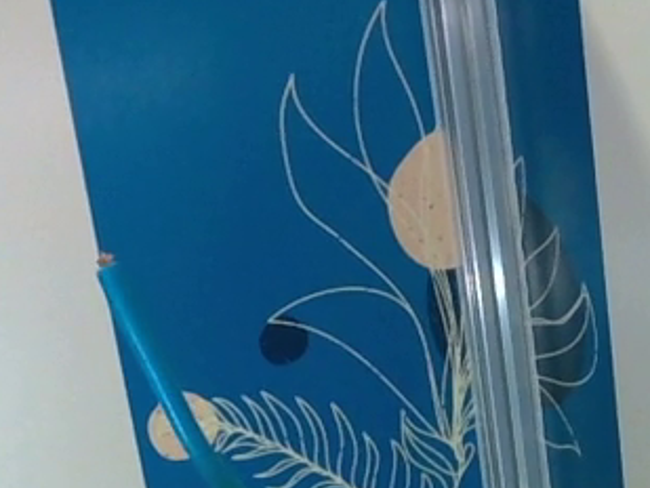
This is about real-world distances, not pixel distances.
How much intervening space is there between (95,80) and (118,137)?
0.130 feet

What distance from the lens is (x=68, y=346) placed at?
566 millimetres

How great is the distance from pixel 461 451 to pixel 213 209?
0.26 metres

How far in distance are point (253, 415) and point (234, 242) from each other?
0.12 metres

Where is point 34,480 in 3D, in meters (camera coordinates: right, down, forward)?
(-0.204, 0.165, 0.562)

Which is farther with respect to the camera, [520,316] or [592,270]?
[520,316]

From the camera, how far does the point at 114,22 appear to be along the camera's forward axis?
57.0 cm

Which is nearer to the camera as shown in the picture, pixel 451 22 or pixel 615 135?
pixel 615 135

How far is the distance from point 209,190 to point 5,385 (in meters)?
0.19

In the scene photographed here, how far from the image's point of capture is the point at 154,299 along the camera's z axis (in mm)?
578

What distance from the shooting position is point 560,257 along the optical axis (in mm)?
544

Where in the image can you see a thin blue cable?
(205, 449)

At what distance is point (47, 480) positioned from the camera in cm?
56.4

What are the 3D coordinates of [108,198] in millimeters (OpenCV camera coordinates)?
(-148, -30, 571)

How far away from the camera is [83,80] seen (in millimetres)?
567

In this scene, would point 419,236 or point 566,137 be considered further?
point 419,236

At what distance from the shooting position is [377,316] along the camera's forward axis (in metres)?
0.61

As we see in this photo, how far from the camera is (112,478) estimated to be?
1.880 feet
